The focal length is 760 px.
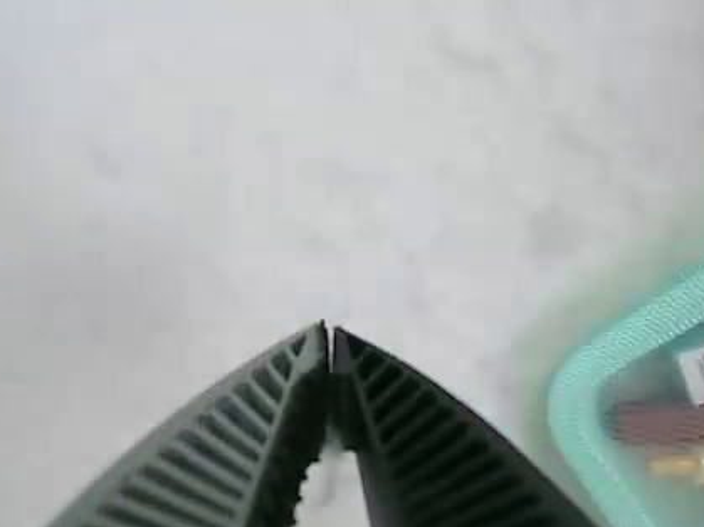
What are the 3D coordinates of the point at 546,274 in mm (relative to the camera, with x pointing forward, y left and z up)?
(199, -51, -3)

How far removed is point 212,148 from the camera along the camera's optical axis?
0.691 feet

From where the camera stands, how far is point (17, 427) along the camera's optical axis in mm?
239

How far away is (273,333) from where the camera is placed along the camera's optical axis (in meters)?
0.220

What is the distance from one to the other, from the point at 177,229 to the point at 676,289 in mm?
135

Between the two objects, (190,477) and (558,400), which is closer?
(190,477)

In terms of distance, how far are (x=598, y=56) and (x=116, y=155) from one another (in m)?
0.134

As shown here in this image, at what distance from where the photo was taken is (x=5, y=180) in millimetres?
224

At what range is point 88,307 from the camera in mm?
229

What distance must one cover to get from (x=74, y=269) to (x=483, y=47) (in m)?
0.133

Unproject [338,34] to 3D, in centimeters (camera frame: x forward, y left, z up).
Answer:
(19.6, 0.4, 6.0)

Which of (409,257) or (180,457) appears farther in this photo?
(409,257)

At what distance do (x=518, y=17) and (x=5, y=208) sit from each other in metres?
0.155

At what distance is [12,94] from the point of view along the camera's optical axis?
216 millimetres

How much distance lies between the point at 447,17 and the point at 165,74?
78 mm

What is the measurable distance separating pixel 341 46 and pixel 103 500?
137 mm

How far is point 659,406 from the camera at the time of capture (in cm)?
19.6

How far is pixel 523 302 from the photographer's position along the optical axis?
20.2cm

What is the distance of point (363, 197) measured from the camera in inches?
8.10

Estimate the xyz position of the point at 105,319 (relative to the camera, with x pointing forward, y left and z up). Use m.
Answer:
(0.229, 0.073, -0.016)
